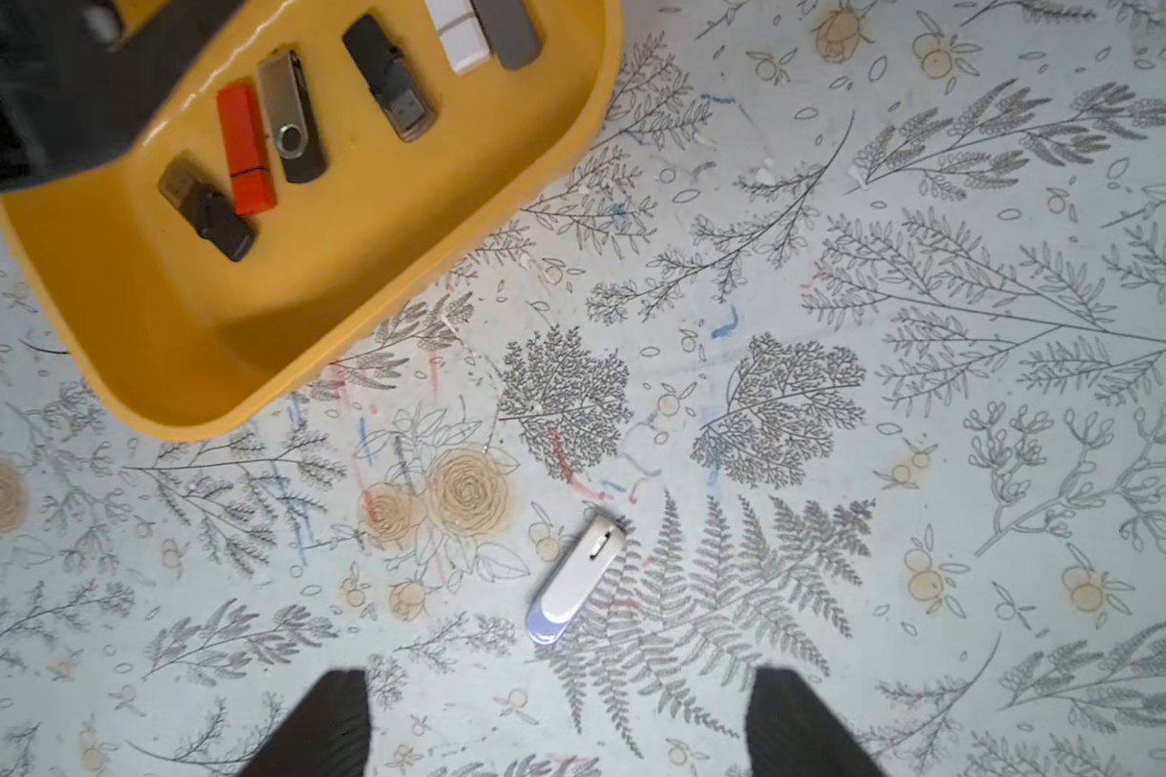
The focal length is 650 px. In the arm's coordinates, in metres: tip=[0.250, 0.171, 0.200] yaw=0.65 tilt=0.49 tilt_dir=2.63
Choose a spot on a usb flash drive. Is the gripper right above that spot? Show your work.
Usb flash drive: pixel (577, 579)
Going straight down, the gripper lands at: (653, 454)
Offset right in the image ≈ -0.031 m
Offset up in the image ≈ -0.051 m
Image right, in the arm's axes = (cos(yaw), sin(yaw)) = (cos(0.65), sin(0.65)) = (0.796, 0.605)
Image up, in the arm's axes = (-sin(yaw), cos(yaw)) = (-0.605, 0.796)
Move = offset right × image right + offset up × image up = -0.031 × (0.796, 0.605) + (-0.051) × (-0.605, 0.796) = (0.006, -0.059) m
Target = tip + move = (0.250, 0.171) + (0.006, -0.059) = (0.256, 0.112) m
Length of the move = √(0.006² + (-0.059)²) = 0.059 m
Lined up (within 0.02 m)? 0.059 ≥ 0.02, so no
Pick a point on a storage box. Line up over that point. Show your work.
Storage box: pixel (164, 358)
Going straight down, the gripper lands at: (653, 454)
Offset right in the image ≈ -0.210 m
Offset up in the image ≈ 0.036 m
Image right, in the arm's axes = (cos(yaw), sin(yaw)) = (cos(0.65), sin(0.65)) = (0.796, 0.605)
Image up, in the arm's axes = (-sin(yaw), cos(yaw)) = (-0.605, 0.796)
Move = offset right × image right + offset up × image up = -0.210 × (0.796, 0.605) + 0.036 × (-0.605, 0.796) = (-0.189, -0.098) m
Target = tip + move = (0.250, 0.171) + (-0.189, -0.098) = (0.061, 0.073) m
Length of the move = √((-0.189)² + (-0.098)²) = 0.213 m
Lined up to begin with (within 0.02 m)? 0.213 ≥ 0.02, so no
